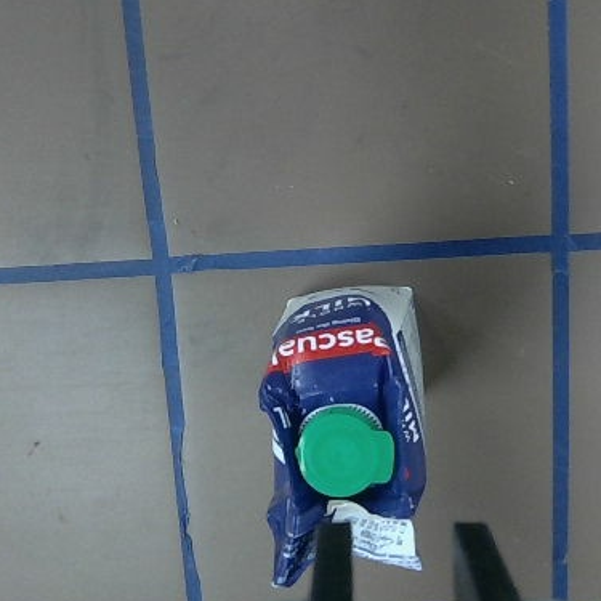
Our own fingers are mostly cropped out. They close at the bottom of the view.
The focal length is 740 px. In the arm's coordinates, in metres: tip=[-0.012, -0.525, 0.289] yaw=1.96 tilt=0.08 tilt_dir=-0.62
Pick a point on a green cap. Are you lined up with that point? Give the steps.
Green cap: pixel (346, 454)
Going straight down, the gripper lands at: (402, 423)
Error right in the picture ≈ -0.020 m
Error up in the picture ≈ -0.010 m
Picture right, in the arm's axes = (cos(yaw), sin(yaw)) = (cos(1.96), sin(1.96)) = (-0.379, 0.925)
Picture up, in the arm's axes = (-sin(yaw), cos(yaw)) = (-0.925, -0.379)
Move = error right * picture right + error up * picture up = -0.020 * (-0.379, 0.925) + (-0.010) * (-0.925, -0.379) = (0.017, -0.015) m
New position = tip + move = (-0.012, -0.525) + (0.017, -0.015) = (0.005, -0.540) m
Distance to move = sqrt(0.017^2 + (-0.015)^2) = 0.023 m
Lined up (within 0.02 m)? 0.023 >= 0.02, so no
